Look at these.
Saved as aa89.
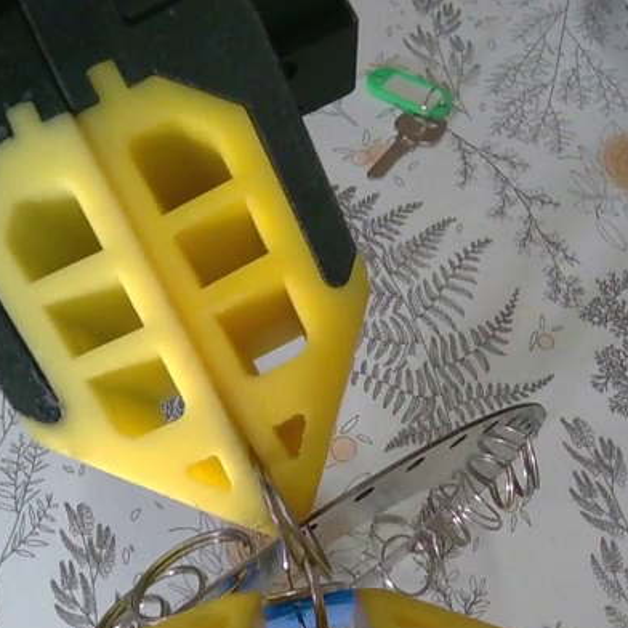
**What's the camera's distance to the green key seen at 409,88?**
331 millimetres

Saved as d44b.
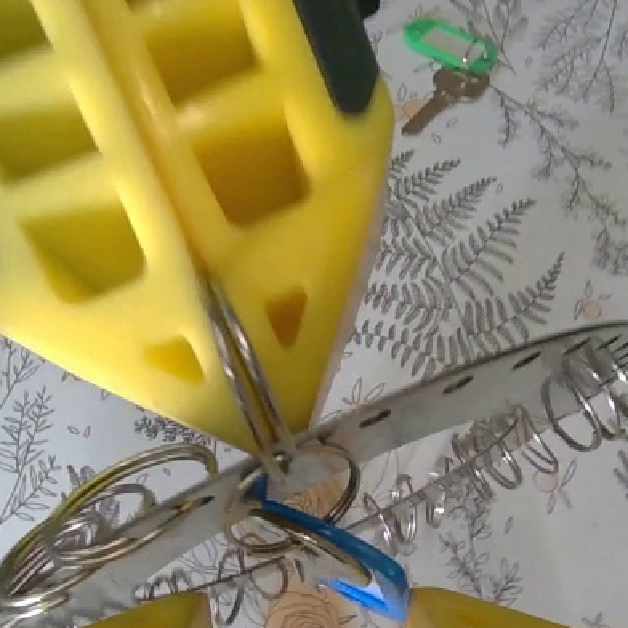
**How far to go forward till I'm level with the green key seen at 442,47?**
279 millimetres

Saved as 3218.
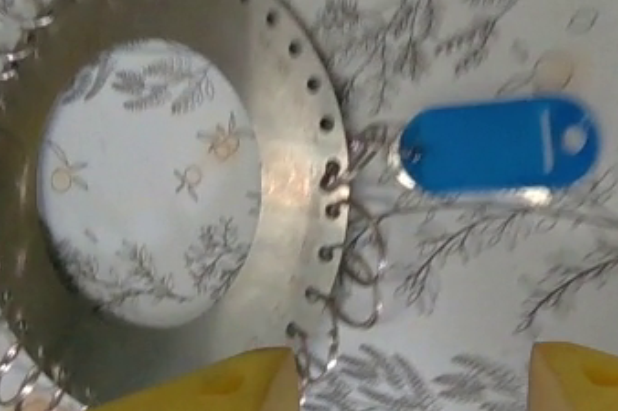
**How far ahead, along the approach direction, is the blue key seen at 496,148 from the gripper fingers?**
85 millimetres

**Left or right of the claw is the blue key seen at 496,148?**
right

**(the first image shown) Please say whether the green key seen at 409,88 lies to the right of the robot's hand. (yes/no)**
yes

